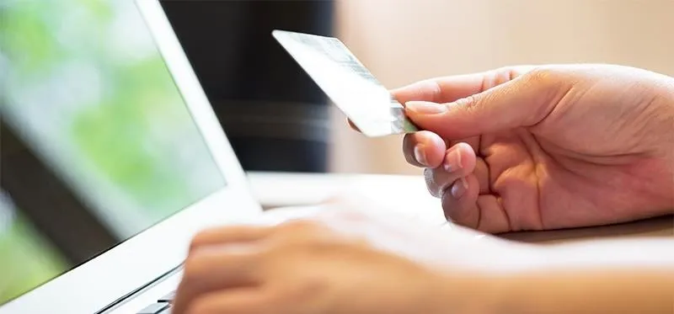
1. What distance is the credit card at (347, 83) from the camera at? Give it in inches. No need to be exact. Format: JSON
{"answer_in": 19}
